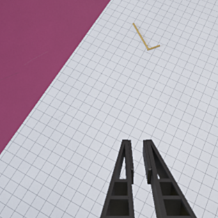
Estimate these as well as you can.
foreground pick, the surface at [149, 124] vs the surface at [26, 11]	surface at [149, 124]
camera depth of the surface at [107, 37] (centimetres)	35.1
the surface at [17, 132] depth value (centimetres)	30.2
